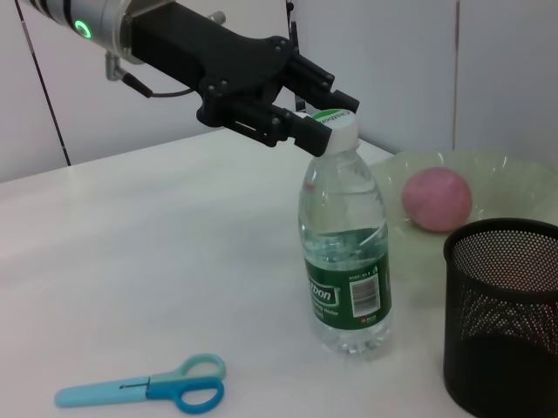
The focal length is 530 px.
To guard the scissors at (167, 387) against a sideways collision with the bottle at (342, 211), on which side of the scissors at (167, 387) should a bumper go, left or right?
right
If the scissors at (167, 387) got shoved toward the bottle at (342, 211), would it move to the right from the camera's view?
yes
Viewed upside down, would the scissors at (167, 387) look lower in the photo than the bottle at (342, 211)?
no
